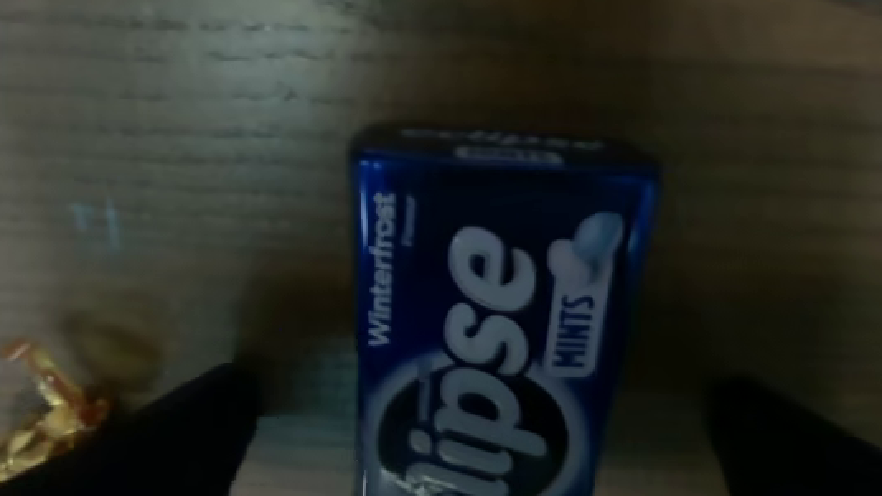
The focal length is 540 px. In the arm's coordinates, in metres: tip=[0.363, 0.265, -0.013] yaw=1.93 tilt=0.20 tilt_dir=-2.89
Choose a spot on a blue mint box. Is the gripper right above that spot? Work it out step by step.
Blue mint box: at (498, 348)
Going straight down, the gripper lands at: (488, 370)
Gap right in the picture ≈ 0.001 m
Gap up in the picture ≈ 0.019 m
Picture right, in the arm's axes = (cos(yaw), sin(yaw)) = (cos(1.93), sin(1.93)) = (-0.352, 0.936)
Picture up, in the arm's axes = (-sin(yaw), cos(yaw)) = (-0.936, -0.352)
Move = gap right × picture right + gap up × picture up = 0.001 × (-0.352, 0.936) + 0.019 × (-0.936, -0.352) = (-0.018, -0.006) m
Target = tip + move = (0.363, 0.265) + (-0.018, -0.006) = (0.345, 0.259) m
Distance to move = √((-0.018)² + (-0.006)²) = 0.019 m
Lined up (within 0.02 m)? 0.019 < 0.02, so yes
